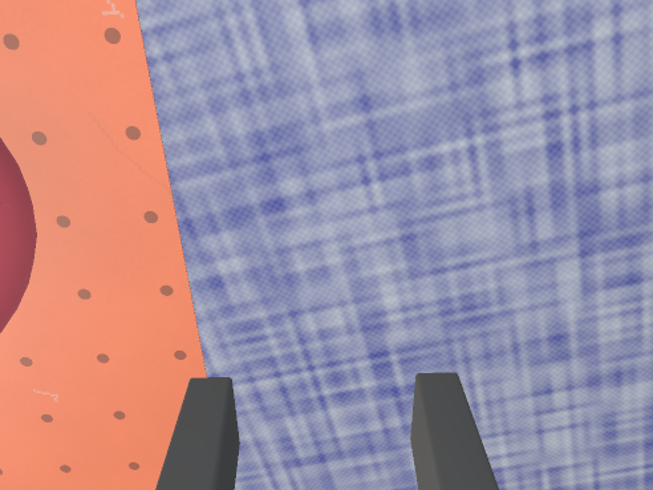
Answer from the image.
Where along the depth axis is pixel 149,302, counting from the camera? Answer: 17.5 cm
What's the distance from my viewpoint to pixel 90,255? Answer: 16.8 cm
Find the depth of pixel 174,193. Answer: 15.9 cm
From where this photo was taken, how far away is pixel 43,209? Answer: 16.1 cm
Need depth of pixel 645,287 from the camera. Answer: 17.4 cm
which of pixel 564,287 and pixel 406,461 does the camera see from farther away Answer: Pixel 406,461
